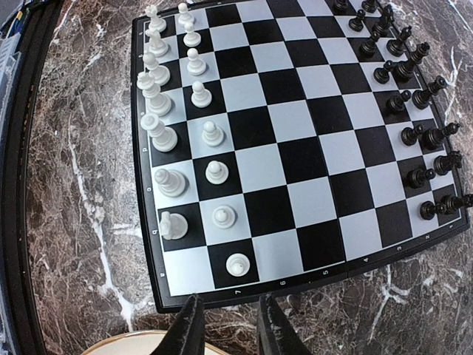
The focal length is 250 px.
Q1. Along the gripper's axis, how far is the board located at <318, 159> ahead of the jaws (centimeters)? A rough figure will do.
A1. 11 centimetres.

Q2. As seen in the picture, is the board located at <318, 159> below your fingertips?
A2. No.

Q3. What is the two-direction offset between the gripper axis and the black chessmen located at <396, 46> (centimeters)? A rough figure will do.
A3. 16 centimetres to the right, 12 centimetres up.

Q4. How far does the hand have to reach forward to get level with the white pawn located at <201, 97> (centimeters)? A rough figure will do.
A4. 13 centimetres.

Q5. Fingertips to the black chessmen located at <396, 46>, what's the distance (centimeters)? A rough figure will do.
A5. 26 centimetres.

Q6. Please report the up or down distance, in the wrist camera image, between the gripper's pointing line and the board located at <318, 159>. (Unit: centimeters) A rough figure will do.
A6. 2 centimetres up.

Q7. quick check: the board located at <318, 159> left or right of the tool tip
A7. Right.

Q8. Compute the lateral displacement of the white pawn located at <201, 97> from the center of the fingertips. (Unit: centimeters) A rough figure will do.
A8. 2 centimetres to the left.

